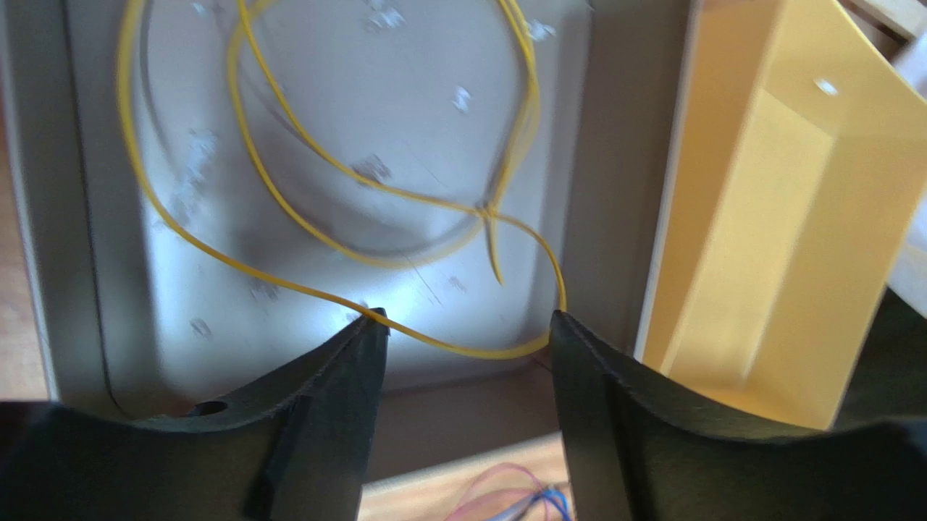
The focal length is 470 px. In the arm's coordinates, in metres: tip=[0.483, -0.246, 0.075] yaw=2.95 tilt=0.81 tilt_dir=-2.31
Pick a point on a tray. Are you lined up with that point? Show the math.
Tray: at (621, 163)
Where the gripper would land if it went straight down: (406, 285)
Error right in the image ≈ 0.082 m
Error up in the image ≈ 0.051 m
Image right, in the arm's axes = (cos(yaw), sin(yaw)) = (cos(2.95), sin(2.95)) = (-0.982, 0.190)
Image up, in the arm's axes = (-sin(yaw), cos(yaw)) = (-0.190, -0.982)
Move = error right × image right + error up × image up = 0.082 × (-0.982, 0.190) + 0.051 × (-0.190, -0.982) = (-0.090, -0.035) m
New position = tip + move = (0.483, -0.246) + (-0.090, -0.035) = (0.393, -0.281) m
Distance to move = √((-0.090)² + (-0.035)²) = 0.097 m
Lined up (within 0.02 m)? 0.097 ≥ 0.02, so no
